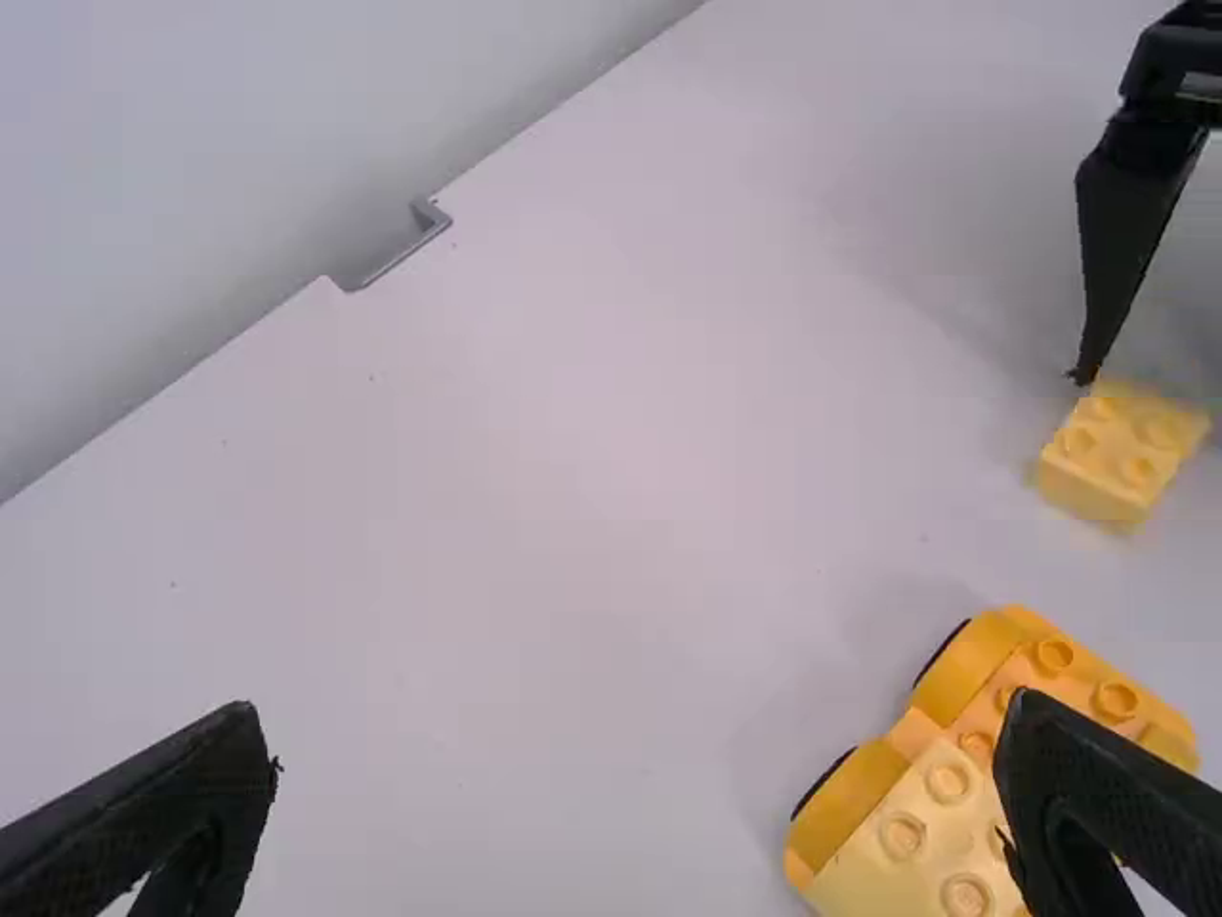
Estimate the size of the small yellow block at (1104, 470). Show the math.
True size ≈ 4.4 cm
Edge pixels: (1073, 513), (1157, 398)
Size in the image = √((1157 - 1073)² + (513 - 398)²) = 142 px
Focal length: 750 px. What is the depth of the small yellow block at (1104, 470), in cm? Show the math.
Depth = focal length · true size / size in the image = 750 · 4.4 / 142 = 23.2 cm
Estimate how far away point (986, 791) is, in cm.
16.2
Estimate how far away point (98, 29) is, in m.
0.293
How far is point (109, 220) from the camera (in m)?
0.330
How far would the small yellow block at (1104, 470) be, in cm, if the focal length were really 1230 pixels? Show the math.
Depth = focal length · true size / size in the image = 1230 · 4.4 / 142 = 38.1 cm
